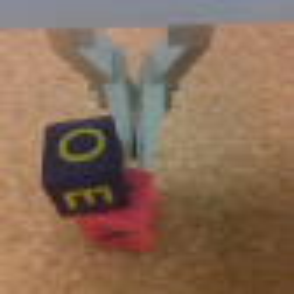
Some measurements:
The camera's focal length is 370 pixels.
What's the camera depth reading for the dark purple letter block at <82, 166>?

About 15.8 centimeters.

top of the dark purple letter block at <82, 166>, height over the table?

About 7.4 centimeters.

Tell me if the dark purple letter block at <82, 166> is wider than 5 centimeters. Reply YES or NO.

NO.

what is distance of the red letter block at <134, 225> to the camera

About 18.4 centimeters.

